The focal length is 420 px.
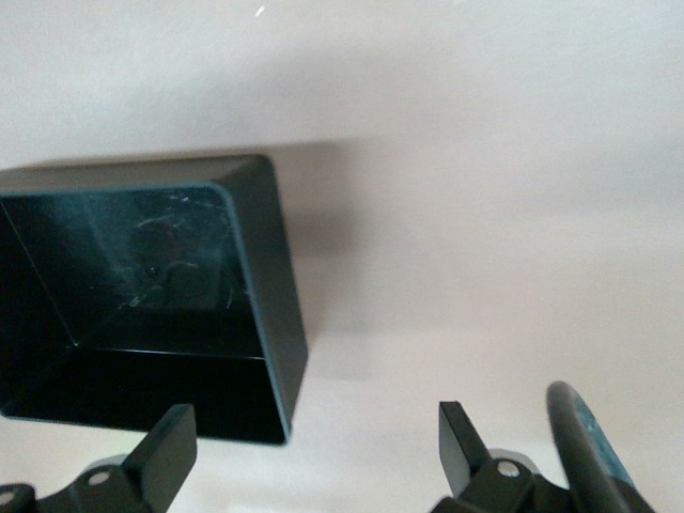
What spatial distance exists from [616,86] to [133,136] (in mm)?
375

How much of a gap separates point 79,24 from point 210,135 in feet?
0.416

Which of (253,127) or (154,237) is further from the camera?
(154,237)

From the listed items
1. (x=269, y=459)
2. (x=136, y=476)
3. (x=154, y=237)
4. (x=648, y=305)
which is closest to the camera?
(x=136, y=476)

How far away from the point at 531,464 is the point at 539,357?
0.152 m

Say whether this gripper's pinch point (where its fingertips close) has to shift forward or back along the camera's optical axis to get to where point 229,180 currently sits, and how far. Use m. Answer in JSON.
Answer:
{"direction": "forward", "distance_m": 0.102}

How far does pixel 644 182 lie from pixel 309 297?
29.0 centimetres

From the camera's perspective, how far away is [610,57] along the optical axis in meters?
0.265

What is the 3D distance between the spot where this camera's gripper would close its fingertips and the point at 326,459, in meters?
0.409

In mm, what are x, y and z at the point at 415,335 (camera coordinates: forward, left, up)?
(403, -69, -75)

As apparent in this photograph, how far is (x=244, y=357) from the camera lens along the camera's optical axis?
44.5 centimetres

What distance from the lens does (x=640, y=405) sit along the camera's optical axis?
0.390m

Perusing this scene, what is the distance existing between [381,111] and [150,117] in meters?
0.196

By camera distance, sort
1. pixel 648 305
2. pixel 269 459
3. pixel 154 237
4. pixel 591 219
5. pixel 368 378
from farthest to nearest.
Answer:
pixel 269 459 > pixel 368 378 > pixel 154 237 > pixel 648 305 > pixel 591 219

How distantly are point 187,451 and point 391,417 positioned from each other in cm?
35.8

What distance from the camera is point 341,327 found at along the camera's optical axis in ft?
1.366

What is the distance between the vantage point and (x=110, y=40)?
32.3 centimetres

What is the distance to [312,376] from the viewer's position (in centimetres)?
45.7

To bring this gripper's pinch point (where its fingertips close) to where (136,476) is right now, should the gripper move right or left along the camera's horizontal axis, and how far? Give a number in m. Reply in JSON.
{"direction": "left", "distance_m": 0.046}

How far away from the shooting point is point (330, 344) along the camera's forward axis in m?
0.430

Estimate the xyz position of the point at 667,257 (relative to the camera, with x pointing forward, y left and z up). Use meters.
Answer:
(0.319, -0.251, 0.001)

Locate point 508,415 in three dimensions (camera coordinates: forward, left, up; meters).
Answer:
(0.428, -0.170, -0.164)

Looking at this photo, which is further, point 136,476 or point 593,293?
point 593,293

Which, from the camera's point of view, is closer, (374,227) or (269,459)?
(374,227)

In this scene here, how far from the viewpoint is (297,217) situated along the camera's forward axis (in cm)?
36.6

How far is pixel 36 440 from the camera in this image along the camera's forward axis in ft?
1.989

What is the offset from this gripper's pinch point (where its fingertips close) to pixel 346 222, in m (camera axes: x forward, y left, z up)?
(0.196, -0.013, 0.090)
